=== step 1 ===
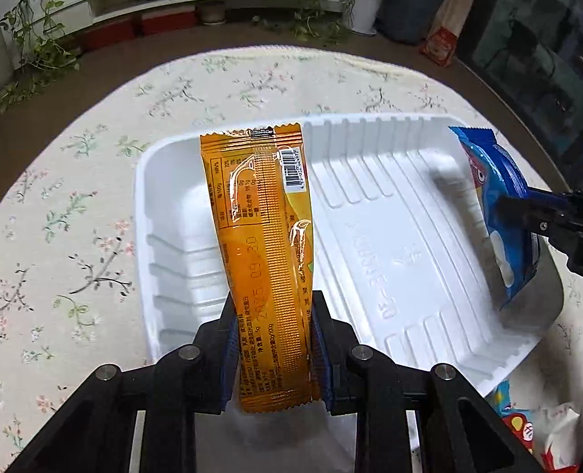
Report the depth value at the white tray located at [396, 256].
The camera is 16.4 centimeters from the white tray located at [396, 256].
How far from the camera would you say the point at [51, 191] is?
Estimated at 14.9 centimeters.
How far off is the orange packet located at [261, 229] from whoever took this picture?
Looks like 9.9 centimeters.
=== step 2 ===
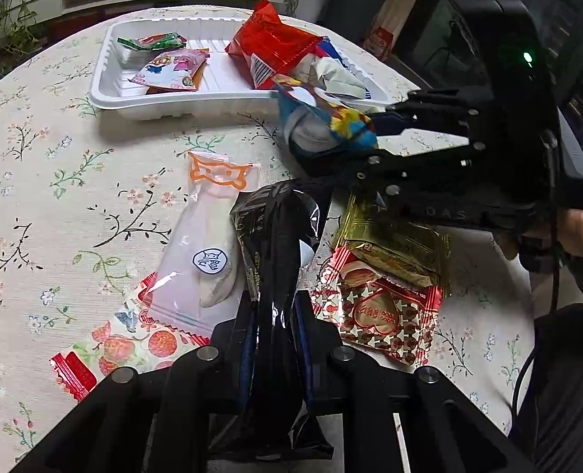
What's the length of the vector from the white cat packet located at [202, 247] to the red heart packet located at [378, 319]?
About 9.4 centimeters apart.
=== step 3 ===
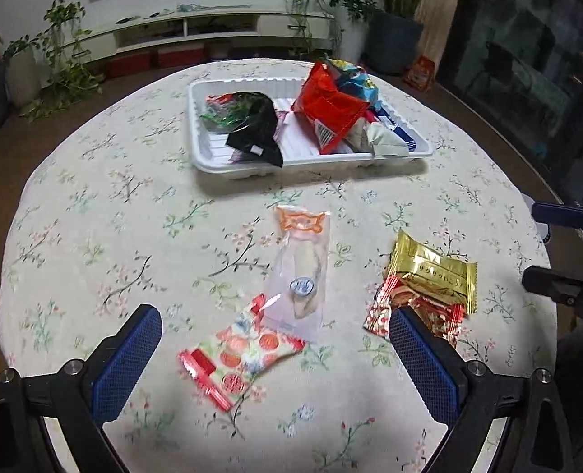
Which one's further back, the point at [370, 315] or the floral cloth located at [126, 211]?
The floral cloth located at [126, 211] is farther.
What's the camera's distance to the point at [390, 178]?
It's roughly 28.5 centimeters from the lens.
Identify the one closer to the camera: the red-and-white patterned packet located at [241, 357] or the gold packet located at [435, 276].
The red-and-white patterned packet sits closer.
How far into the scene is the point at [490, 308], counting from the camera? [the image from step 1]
Roughly 15.5 centimeters from the viewpoint.
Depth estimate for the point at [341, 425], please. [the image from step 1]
Estimated at 11.2 centimeters.
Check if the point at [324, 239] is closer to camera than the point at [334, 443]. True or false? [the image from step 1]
false
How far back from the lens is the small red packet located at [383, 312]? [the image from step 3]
Maybe 18.4 centimeters.
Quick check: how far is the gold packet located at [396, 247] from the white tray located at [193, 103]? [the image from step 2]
My estimate is 16.0 centimeters.
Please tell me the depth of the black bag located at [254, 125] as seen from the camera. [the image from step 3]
The camera is 21.1 centimeters from the black bag located at [254, 125].
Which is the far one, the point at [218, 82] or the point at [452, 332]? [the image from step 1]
The point at [218, 82] is the farther one.
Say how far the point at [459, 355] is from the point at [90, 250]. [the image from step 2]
I get 22.7 centimeters.
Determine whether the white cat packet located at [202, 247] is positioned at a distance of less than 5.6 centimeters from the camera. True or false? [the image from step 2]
false
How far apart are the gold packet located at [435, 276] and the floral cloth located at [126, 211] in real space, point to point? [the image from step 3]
26.3 centimeters
